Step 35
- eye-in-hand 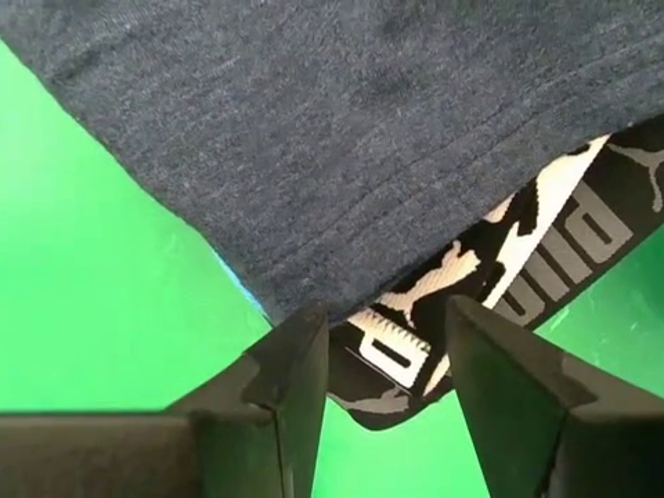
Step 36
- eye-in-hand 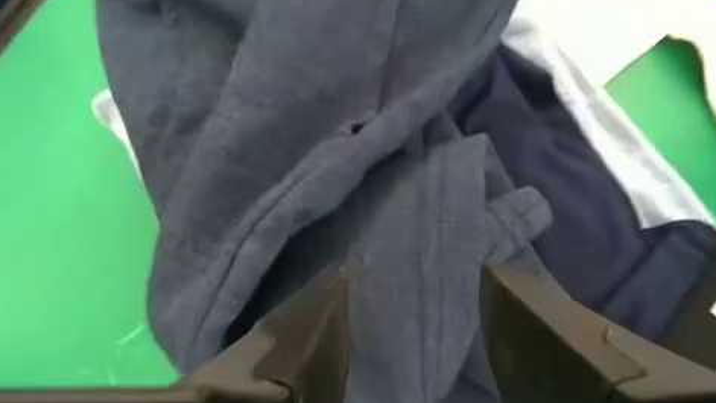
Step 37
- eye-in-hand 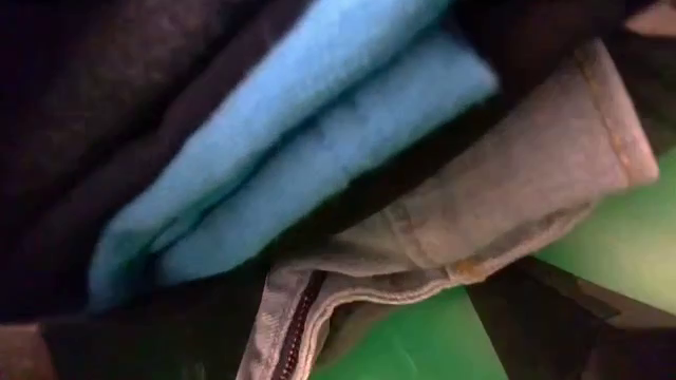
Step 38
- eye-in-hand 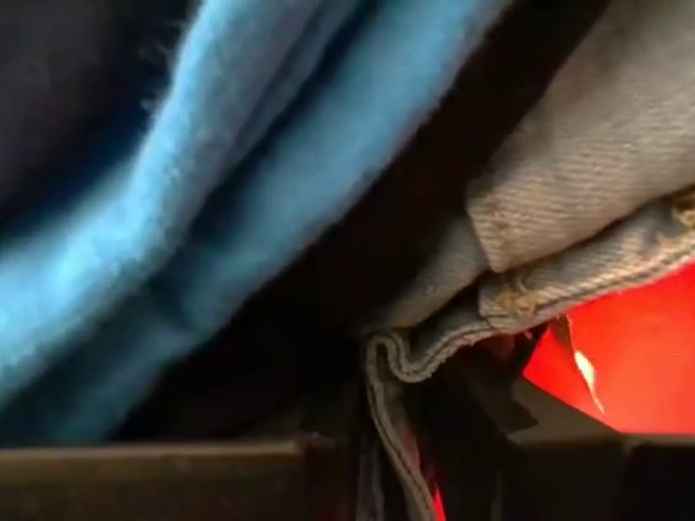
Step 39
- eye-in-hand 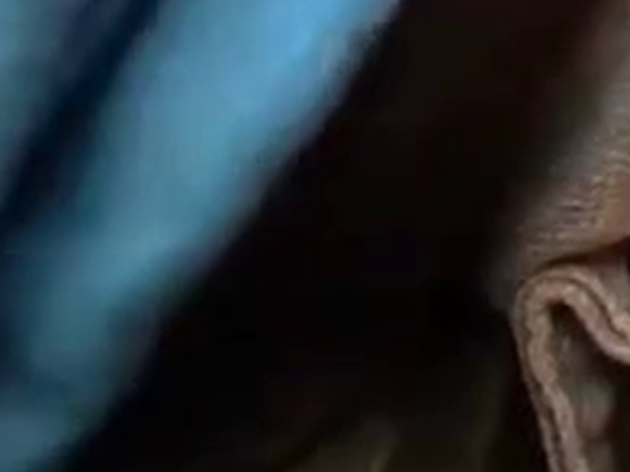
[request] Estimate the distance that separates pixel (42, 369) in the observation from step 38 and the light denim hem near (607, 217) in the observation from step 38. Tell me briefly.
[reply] Around 8 centimeters, point to point.
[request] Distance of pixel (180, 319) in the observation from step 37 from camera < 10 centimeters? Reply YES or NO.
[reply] YES
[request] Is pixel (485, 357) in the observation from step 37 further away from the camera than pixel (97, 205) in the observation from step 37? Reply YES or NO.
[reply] YES
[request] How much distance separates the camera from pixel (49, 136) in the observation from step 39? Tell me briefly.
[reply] Its depth is about 7 centimeters.
